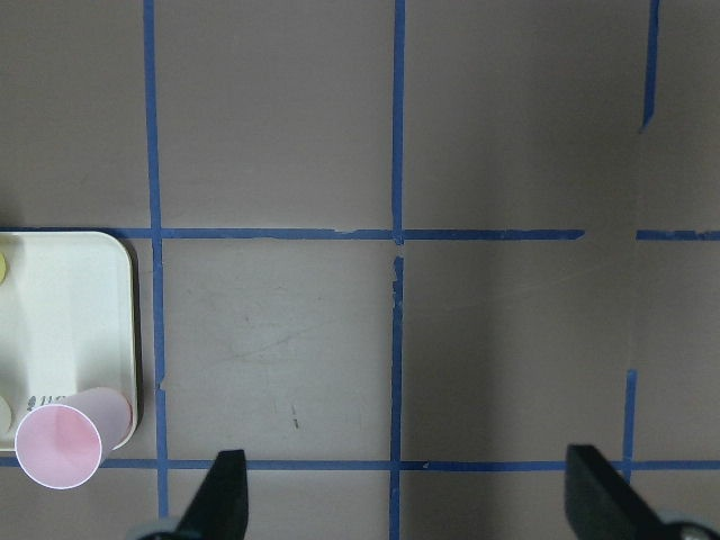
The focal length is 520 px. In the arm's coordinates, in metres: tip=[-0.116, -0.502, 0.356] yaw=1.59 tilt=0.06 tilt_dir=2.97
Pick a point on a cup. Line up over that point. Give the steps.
Cup: pixel (69, 435)
Going straight down, the gripper lands at: (374, 309)
Gap right in the image ≈ -0.289 m
Gap up in the image ≈ -0.107 m
Image right, in the arm's axes = (cos(yaw), sin(yaw)) = (cos(1.59), sin(1.59)) = (-0.019, 1.000)
Image up, in the arm's axes = (-sin(yaw), cos(yaw)) = (-1.000, -0.019)
Move = gap right × image right + gap up × image up = -0.289 × (-0.019, 1.000) + (-0.107) × (-1.000, -0.019) = (0.112, -0.287) m
Target = tip + move = (-0.116, -0.502) + (0.112, -0.287) = (-0.004, -0.789) m
Distance to move = √(0.112² + (-0.287)²) = 0.308 m
Lined up before the move (within 0.02 m)? 0.308 ≥ 0.02, so no
